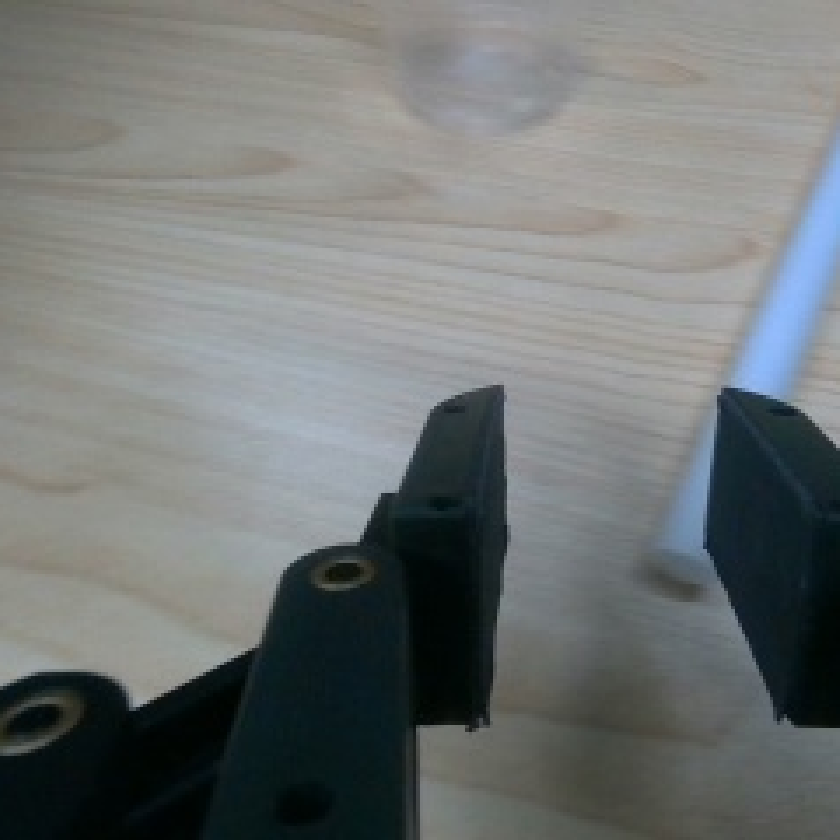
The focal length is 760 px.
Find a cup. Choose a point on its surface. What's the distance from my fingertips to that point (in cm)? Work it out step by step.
Where the fingertips would meet: pixel (594, 463), depth ≈ 11.2 cm
Cup: pixel (488, 64), depth ≈ 20.3 cm
Forward = object depth − fingertip depth = 20.3 − 11.2 = 9.1 cm
Right of the fingertips ≈ -2.1 cm
Down from the fingertips ≈ -10.2 cm
Total distance = √(forward² + right² + down²) = √(9.1² + (-2.1)² + (-10.2)²) = 13.8 cm
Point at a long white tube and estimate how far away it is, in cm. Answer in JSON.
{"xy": [775, 348], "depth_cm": 15.7}
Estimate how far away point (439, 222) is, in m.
0.180
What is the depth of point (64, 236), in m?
0.181
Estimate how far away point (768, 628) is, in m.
0.082
